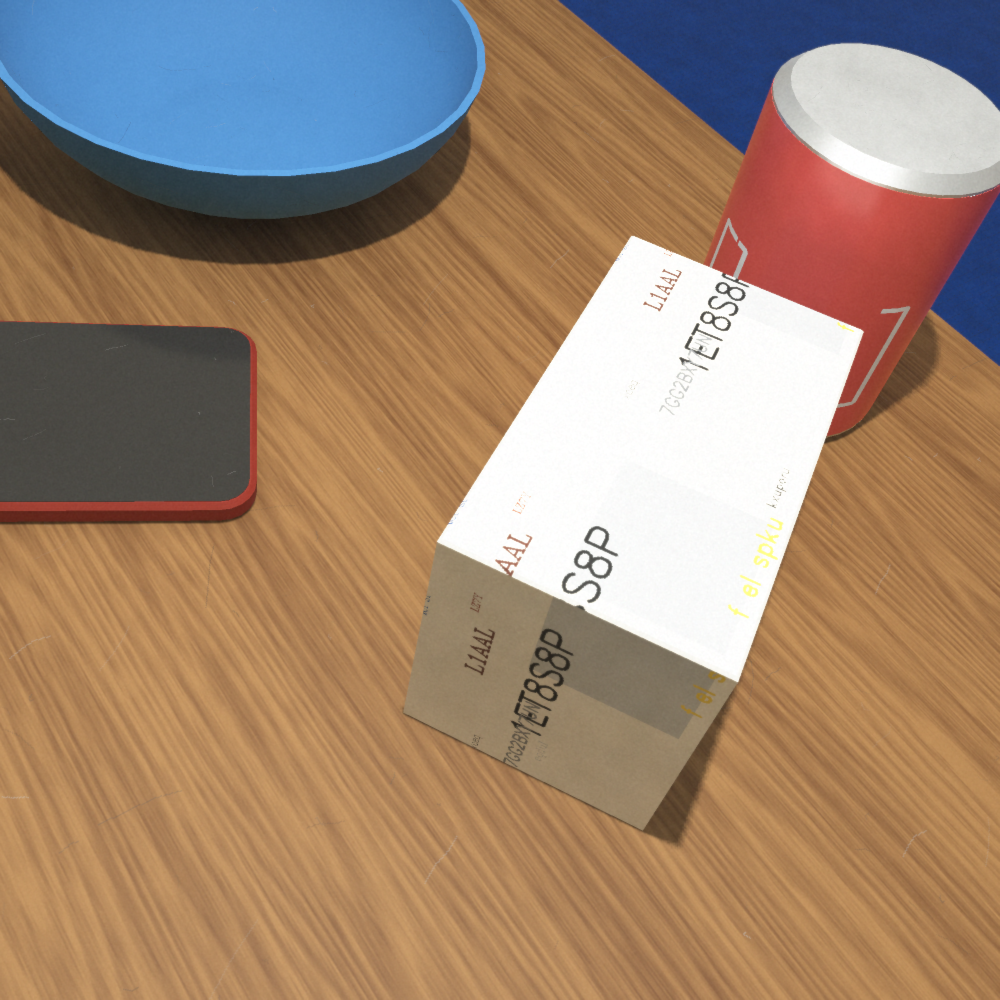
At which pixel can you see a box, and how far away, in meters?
(629, 531), 0.258 meters

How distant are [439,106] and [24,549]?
23.6 centimetres

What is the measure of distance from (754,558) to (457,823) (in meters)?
0.103

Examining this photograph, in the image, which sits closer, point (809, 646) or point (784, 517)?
point (784, 517)

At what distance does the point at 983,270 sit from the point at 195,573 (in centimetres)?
198.9

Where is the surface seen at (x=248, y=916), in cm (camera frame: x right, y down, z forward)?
(-5.9, 9.8, 26.9)

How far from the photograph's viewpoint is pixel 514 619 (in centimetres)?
25.6

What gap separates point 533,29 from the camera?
54.4 cm

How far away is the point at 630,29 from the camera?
7.733ft

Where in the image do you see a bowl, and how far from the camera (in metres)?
(244, 94), 0.467 metres

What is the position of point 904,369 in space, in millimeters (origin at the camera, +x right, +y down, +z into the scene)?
(153, -49, 432)

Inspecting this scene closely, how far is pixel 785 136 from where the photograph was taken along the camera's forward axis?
0.328 m

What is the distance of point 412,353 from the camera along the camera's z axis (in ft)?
1.296

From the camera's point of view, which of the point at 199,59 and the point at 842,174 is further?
the point at 199,59

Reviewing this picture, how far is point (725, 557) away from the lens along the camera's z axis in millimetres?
257

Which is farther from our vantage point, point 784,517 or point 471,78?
point 471,78

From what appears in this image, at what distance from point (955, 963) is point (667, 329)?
0.178 m

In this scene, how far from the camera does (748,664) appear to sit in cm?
33.6

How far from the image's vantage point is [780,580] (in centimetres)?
35.8
